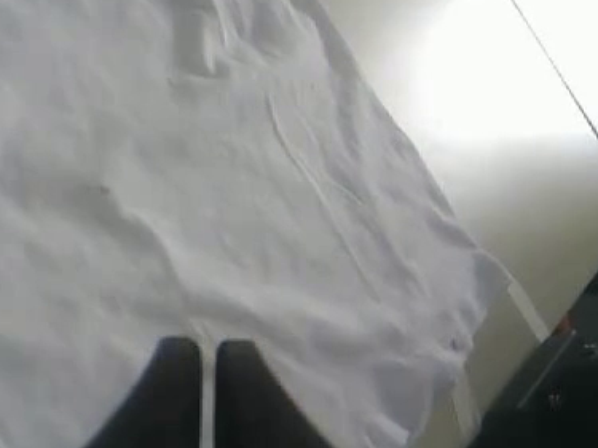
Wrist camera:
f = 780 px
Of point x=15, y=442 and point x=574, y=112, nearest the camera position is point x=15, y=442.
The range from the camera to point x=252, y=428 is 9 centimetres.
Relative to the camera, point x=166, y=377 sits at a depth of 10 centimetres.
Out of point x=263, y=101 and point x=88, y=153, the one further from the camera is point x=263, y=101.
